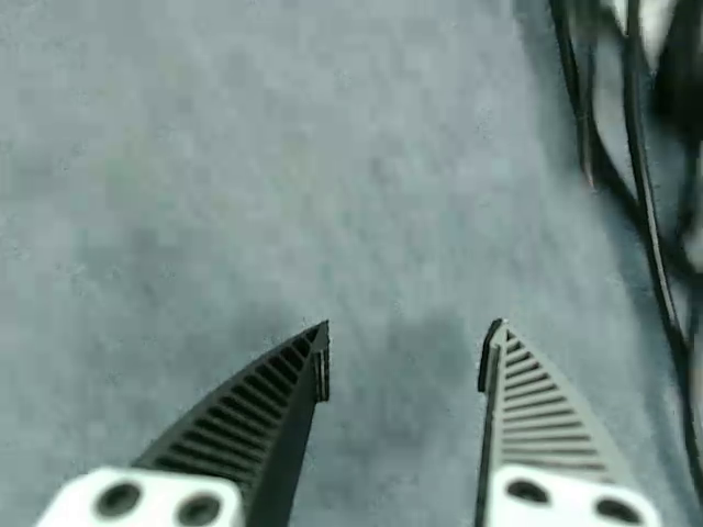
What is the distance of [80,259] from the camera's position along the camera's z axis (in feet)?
0.522

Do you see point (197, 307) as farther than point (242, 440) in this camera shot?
Yes

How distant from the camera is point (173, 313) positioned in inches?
5.79

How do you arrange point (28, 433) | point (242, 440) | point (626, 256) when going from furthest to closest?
point (28, 433), point (626, 256), point (242, 440)

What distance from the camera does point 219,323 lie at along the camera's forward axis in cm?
14.3

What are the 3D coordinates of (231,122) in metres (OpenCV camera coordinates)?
(-0.033, -0.041, 0.150)

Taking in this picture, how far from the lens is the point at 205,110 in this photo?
6.04 inches

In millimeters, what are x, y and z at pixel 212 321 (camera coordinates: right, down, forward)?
(-37, 18, 144)

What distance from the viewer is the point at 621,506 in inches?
2.77

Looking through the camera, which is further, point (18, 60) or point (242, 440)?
point (18, 60)

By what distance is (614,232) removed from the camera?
0.125m

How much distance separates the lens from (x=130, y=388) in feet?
0.488

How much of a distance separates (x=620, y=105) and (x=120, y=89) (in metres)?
0.148

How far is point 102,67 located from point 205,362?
0.342 feet

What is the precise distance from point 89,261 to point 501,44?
13.7cm

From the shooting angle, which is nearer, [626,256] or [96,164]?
[626,256]

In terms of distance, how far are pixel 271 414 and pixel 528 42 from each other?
0.372ft

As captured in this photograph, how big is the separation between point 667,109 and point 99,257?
0.539ft

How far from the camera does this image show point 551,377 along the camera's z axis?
0.100 m

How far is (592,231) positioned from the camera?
0.126 m

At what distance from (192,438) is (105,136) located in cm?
11.4

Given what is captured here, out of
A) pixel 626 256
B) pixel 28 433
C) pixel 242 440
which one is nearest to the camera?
pixel 242 440

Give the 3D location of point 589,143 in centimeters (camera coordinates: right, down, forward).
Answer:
(6.2, -2.9, 12.6)
